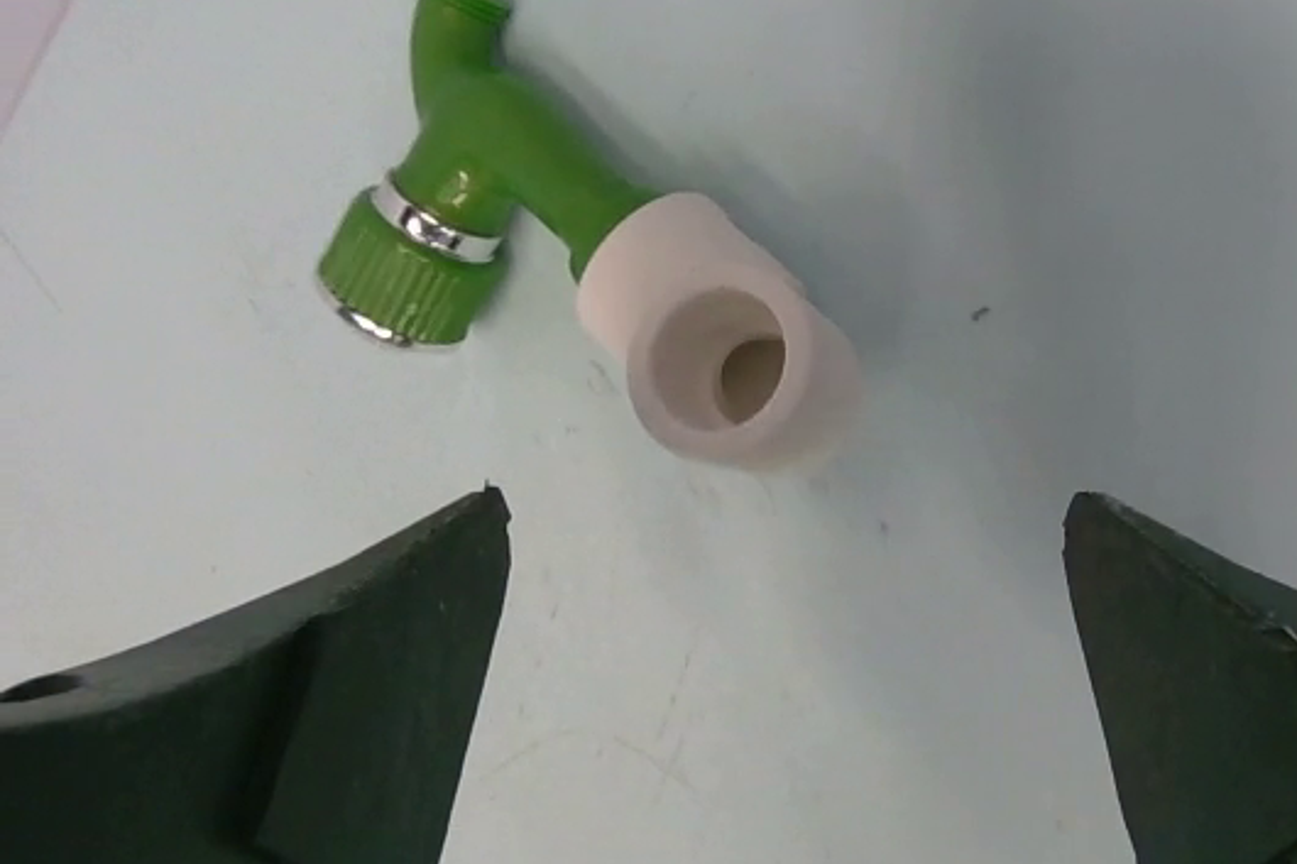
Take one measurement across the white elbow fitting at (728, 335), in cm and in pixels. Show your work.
Physical size ≈ 3.5 cm
Endpoints: (636, 415), (794, 279)
Size in the image = sqrt((794 - 636)^2 + (415 - 279)^2) = 208 px
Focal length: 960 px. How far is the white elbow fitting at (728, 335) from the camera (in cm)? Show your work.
Depth = focal length * physical size / size in the image = 960 * 3.5 / 208 = 16.2 cm
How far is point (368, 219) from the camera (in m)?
0.220
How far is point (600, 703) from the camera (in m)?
0.252
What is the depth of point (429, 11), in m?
0.223
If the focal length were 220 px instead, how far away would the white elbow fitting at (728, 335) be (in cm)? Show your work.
Depth = focal length * physical size / size in the image = 220 * 3.5 / 208 = 3.7 cm
